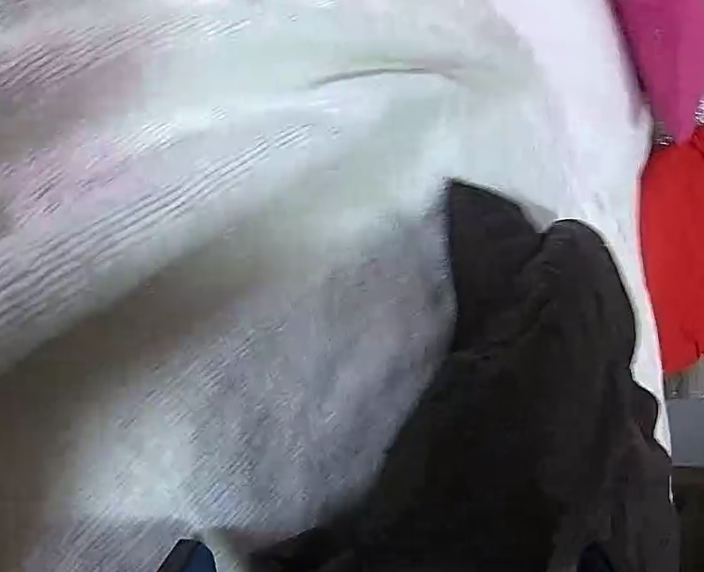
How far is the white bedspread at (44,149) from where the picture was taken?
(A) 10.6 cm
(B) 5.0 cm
(A)
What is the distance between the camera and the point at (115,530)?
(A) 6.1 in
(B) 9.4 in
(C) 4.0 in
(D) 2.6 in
(C)
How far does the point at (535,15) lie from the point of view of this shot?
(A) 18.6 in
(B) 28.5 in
(A)
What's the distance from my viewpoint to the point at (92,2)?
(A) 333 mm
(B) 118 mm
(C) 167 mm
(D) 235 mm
(B)
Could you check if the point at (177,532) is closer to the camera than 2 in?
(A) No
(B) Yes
(A)
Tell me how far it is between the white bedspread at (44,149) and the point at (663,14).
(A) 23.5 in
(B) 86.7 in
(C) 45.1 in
(A)
